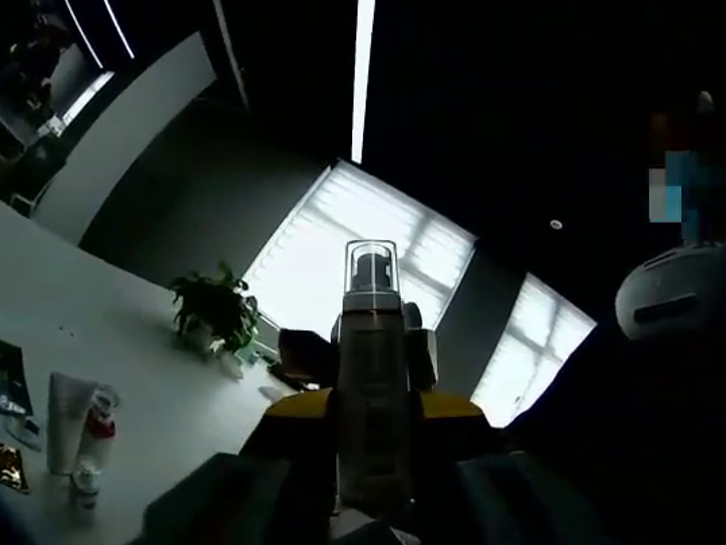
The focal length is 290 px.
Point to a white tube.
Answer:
(62, 420)

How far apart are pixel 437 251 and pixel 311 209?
1.324 m

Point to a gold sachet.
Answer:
[6,464]

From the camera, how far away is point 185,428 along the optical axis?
0.459 metres

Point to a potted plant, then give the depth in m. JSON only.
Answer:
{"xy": [212, 309], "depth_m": 0.939}

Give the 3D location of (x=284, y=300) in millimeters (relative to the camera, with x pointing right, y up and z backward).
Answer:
(-719, -254, -2520)

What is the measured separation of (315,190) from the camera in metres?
2.813

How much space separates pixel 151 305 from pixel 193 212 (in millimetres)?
1979

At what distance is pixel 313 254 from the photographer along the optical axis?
2.645m

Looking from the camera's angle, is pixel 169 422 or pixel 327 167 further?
pixel 327 167

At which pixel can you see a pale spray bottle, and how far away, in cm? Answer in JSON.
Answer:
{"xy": [373, 391], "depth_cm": 10.5}

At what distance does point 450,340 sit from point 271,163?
8.358 ft

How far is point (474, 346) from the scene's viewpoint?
96.54 inches

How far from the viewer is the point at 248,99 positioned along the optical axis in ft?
8.789

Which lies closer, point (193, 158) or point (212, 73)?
point (212, 73)

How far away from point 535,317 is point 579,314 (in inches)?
29.77

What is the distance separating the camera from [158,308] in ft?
3.352

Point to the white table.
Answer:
(12, 275)

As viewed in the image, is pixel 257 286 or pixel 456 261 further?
pixel 456 261

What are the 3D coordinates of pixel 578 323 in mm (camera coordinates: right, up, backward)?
(2522, -624, -2608)

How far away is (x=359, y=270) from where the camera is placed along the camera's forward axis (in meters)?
0.134

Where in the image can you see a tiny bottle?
(84, 484)

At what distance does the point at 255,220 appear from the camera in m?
2.638
